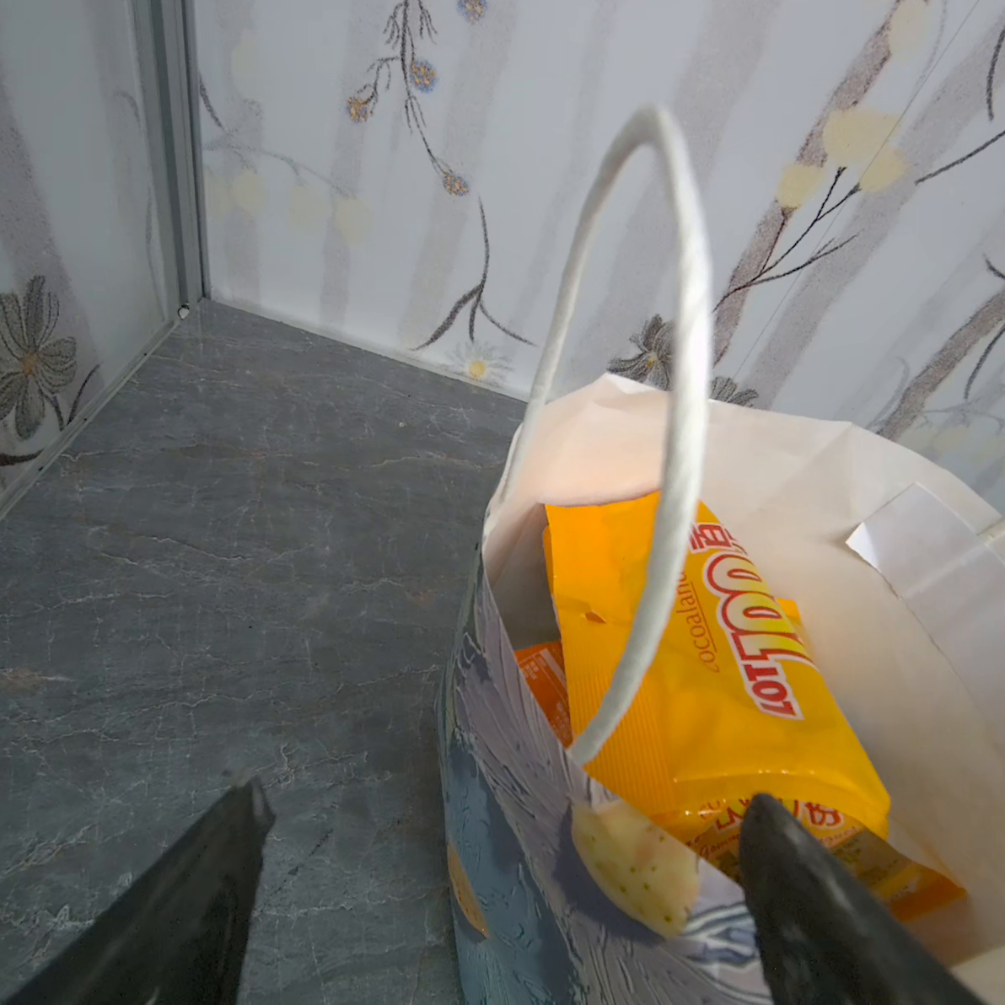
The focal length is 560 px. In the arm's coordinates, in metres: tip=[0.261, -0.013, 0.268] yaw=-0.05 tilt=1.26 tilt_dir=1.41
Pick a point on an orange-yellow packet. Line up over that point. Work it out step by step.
Orange-yellow packet: at (733, 728)
Going straight down, the gripper lands at: (327, 998)
Gap right in the image ≈ 0.078 m
Gap up in the image ≈ 0.035 m
Image right, in the arm's axes = (cos(yaw), sin(yaw)) = (cos(-0.05), sin(-0.05)) = (0.999, -0.050)
Image up, in the arm's axes = (-sin(yaw), cos(yaw)) = (0.050, 0.999)
Move = gap right × image right + gap up × image up = 0.078 × (0.999, -0.050) + 0.035 × (0.050, 0.999) = (0.080, 0.031) m
Target = tip + move = (0.261, -0.013) + (0.080, 0.031) = (0.341, 0.018) m
Length of the move = √(0.080² + 0.031²) = 0.086 m
Lined up to begin with (within 0.02 m)? 0.086 ≥ 0.02, so no
